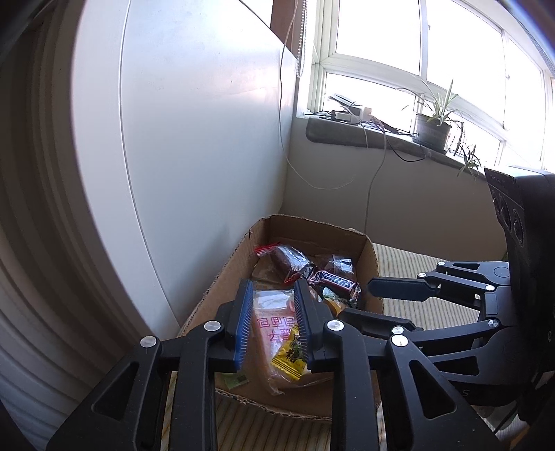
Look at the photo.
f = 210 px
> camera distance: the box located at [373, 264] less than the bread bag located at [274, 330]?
no
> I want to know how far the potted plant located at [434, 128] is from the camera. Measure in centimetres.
approx. 50.8 centimetres
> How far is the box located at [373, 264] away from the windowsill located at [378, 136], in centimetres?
approx. 50.2 centimetres
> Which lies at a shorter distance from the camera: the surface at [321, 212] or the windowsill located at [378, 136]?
the windowsill located at [378, 136]
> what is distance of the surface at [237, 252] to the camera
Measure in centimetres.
approx. 24.9 centimetres
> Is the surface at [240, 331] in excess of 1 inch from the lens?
yes
